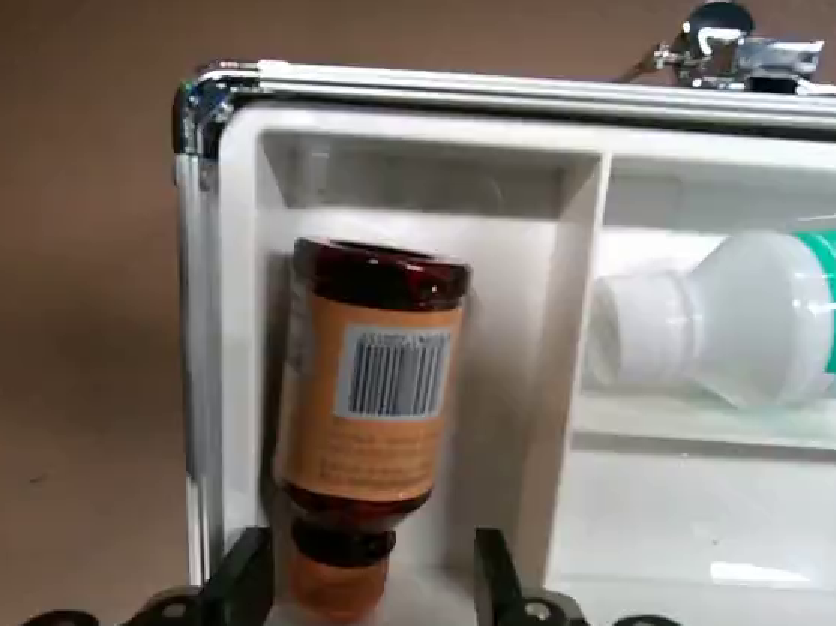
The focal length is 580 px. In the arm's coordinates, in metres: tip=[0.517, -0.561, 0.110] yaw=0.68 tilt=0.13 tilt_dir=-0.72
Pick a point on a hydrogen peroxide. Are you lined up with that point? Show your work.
Hydrogen peroxide: at (755, 319)
Going straight down, the gripper lands at: (374, 554)
Gap right in the image ≈ 0.091 m
Gap up in the image ≈ 0.064 m
Image right, in the arm's axes = (cos(yaw), sin(yaw)) = (cos(0.68), sin(0.68)) = (0.778, 0.629)
Image up, in the arm's axes = (-sin(yaw), cos(yaw)) = (-0.629, 0.778)
Move = gap right × image right + gap up × image up = 0.091 × (0.778, 0.629) + 0.064 × (-0.629, 0.778) = (0.031, 0.107) m
New position = tip + move = (0.517, -0.561) + (0.031, 0.107) = (0.548, -0.454) m
Length of the move = √(0.031² + 0.107²) = 0.111 m
Lined up (within 0.02 m)? 0.111 ≥ 0.02, so no
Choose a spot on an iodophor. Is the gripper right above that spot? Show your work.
Iodophor: at (369, 404)
Going straight down, the gripper lands at: (374, 554)
Gap right in the image ≈ 0.001 m
Gap up in the image ≈ 0.046 m
Image right, in the arm's axes = (cos(yaw), sin(yaw)) = (cos(0.68), sin(0.68)) = (0.778, 0.629)
Image up, in the arm's axes = (-sin(yaw), cos(yaw)) = (-0.629, 0.778)
Move = gap right × image right + gap up × image up = 0.001 × (0.778, 0.629) + 0.046 × (-0.629, 0.778) = (-0.028, 0.036) m
New position = tip + move = (0.517, -0.561) + (-0.028, 0.036) = (0.489, -0.525) m
Length of the move = √((-0.028)² + 0.036²) = 0.046 m
Lined up (within 0.02 m)? 0.046 ≥ 0.02, so no
